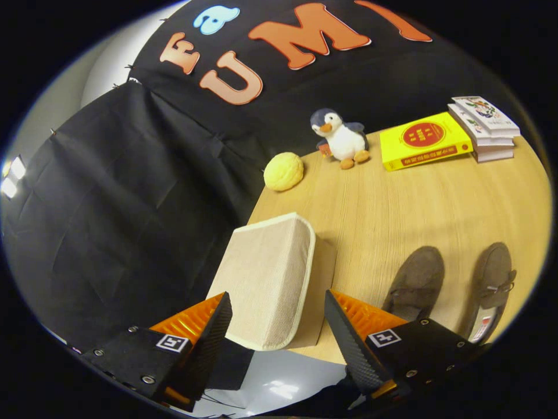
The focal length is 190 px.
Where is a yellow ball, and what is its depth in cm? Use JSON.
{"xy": [283, 171], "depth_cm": 69.5}
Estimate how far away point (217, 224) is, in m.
1.171
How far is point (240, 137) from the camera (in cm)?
110.7
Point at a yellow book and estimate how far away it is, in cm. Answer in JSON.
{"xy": [424, 139], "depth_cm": 34.4}
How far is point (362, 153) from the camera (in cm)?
51.0
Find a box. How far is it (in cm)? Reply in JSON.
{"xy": [268, 279], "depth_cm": 28.1}
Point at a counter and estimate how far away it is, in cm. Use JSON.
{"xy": [419, 203], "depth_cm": 32.9}
